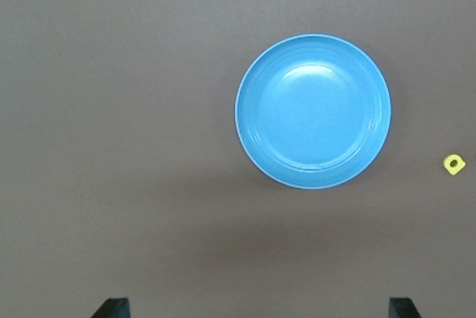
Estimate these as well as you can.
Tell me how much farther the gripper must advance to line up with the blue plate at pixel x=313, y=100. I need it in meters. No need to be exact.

About 0.42 m

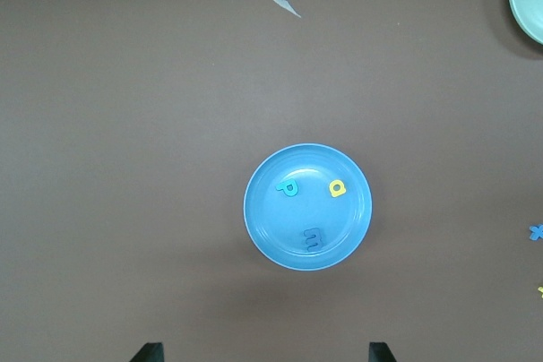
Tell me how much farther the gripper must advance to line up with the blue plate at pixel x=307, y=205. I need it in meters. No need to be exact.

About 0.39 m

